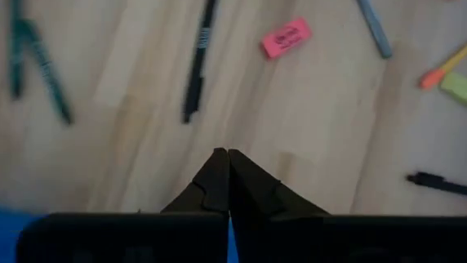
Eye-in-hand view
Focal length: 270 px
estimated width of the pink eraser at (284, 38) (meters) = 0.021
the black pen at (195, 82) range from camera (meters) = 0.228
